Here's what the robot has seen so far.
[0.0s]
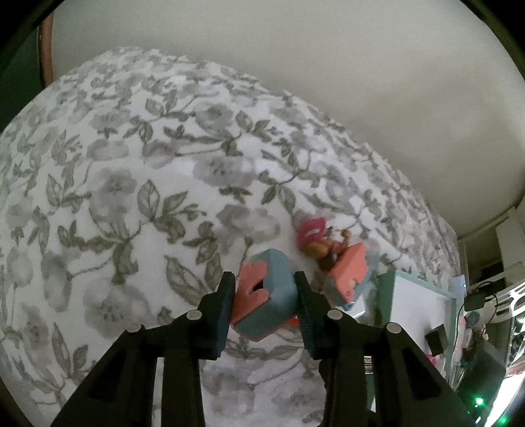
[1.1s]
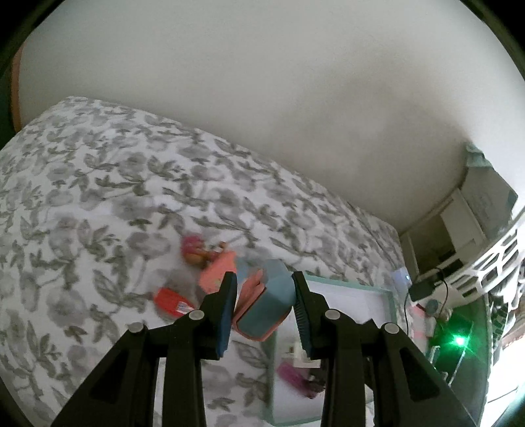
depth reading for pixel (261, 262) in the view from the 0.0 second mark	12.0 centimetres.
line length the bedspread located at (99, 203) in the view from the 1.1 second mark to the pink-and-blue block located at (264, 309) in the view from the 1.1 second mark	30.3 centimetres.
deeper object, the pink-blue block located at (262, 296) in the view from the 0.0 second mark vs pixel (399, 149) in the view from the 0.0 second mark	Pixel (399, 149) in the view from the 0.0 second mark.
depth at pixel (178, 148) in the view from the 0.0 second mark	22.4 centimetres.
